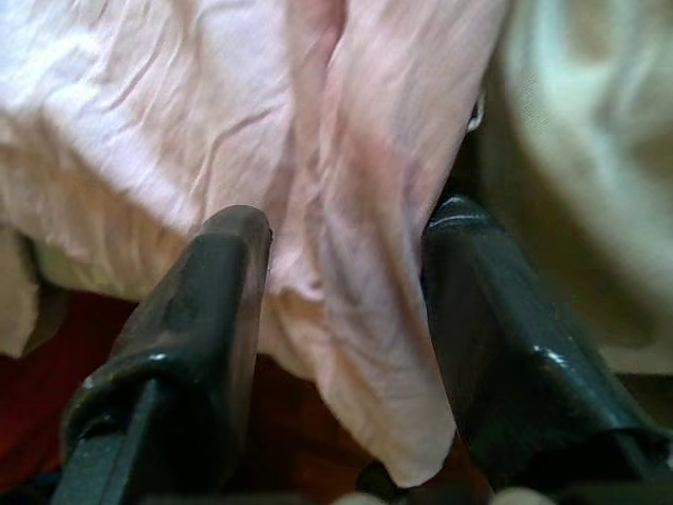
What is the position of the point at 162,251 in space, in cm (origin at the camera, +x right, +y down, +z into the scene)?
(-6.4, 0.1, 15.6)

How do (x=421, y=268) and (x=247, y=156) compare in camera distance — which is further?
(x=247, y=156)

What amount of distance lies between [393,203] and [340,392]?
59mm

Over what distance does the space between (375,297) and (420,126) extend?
42 millimetres

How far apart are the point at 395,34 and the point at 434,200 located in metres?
0.031

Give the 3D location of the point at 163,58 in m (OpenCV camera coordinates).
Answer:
(-0.053, -0.059, 0.130)

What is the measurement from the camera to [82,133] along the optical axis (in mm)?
143

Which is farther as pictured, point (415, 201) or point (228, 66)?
point (228, 66)

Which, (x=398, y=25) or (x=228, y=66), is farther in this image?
(x=228, y=66)

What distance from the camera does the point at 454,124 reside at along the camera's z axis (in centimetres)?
8.0

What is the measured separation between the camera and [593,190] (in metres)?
0.072

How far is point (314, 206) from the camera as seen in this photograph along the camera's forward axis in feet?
0.332

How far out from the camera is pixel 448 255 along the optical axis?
0.248 ft

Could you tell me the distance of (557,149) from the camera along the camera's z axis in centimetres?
7.2

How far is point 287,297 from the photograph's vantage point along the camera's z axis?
0.363 ft

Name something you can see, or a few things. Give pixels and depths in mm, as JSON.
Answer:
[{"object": "pink cloth", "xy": [368, 317], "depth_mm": 105}]

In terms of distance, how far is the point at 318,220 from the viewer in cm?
10.0

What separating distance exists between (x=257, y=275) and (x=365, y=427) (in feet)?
0.196
